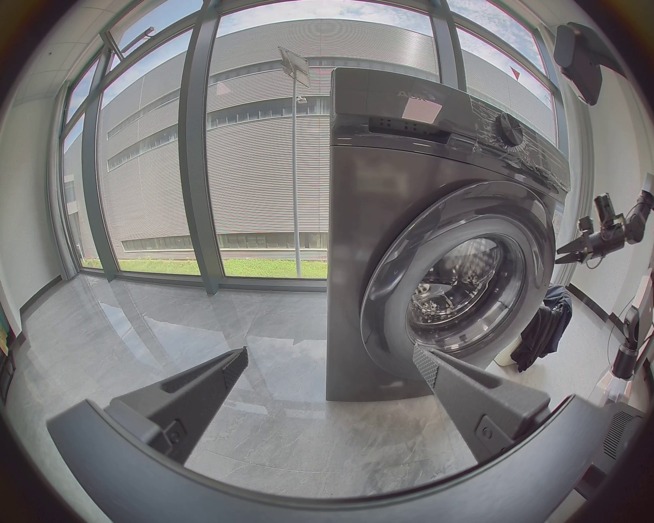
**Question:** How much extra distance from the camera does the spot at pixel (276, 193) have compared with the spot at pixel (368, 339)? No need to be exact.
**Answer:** Close to 65 centimeters.

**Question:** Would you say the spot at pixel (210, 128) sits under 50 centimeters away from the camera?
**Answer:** no

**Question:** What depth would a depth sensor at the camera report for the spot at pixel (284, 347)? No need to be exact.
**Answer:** That's 74 centimeters.

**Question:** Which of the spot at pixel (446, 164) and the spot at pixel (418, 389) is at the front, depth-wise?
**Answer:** The spot at pixel (446, 164), by the look of it.

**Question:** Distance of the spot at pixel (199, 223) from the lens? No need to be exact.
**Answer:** It's about 91 centimeters away.

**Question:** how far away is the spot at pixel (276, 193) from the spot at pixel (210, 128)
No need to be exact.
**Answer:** Best guess: 60 centimeters.

